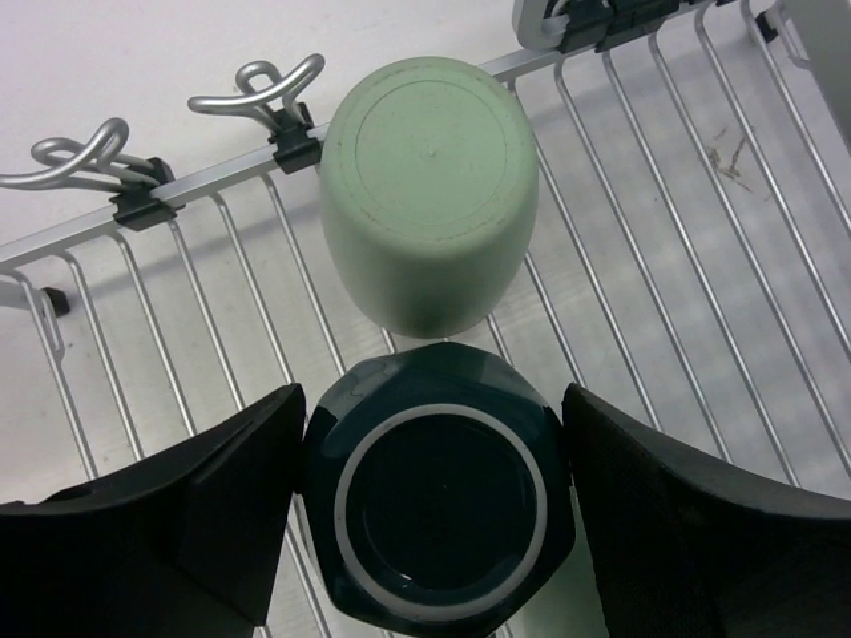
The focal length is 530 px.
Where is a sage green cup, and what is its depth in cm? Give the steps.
Location: (430, 172)
Edges: (322, 197), (536, 197)
Size in the image = 536 − 322 = 214 px
Physical size ≈ 5.4 cm
Depth = focal length × physical size / size in the image = 530 × 5.4 / 214 = 13.4 cm
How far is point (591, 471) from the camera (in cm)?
12.1
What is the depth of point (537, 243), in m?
0.281
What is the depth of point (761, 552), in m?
0.058
